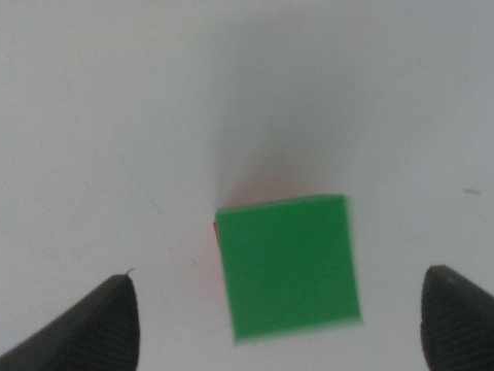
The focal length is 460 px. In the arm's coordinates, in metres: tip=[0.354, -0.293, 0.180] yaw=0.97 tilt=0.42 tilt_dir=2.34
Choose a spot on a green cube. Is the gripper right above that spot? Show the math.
Green cube: pixel (283, 237)
Spot straight below the gripper: (268, 270)
Offset right in the image ≈ 0.007 m
Offset up in the image ≈ 0.012 m
Image right, in the arm's axes = (cos(yaw), sin(yaw)) = (cos(0.97), sin(0.97)) = (0.565, 0.825)
Image up, in the arm's axes = (-sin(yaw), cos(yaw)) = (-0.825, 0.565)
Move = offset right × image right + offset up × image up = 0.007 × (0.565, 0.825) + 0.012 × (-0.825, 0.565) = (-0.006, 0.013) m
Goal = tip + move = (0.354, -0.293) + (-0.006, 0.013) = (0.348, -0.280) m
Distance to move = √((-0.006)² + 0.013²) = 0.014 m
Lined up (within 0.02 m)? 0.014 < 0.02, so yes
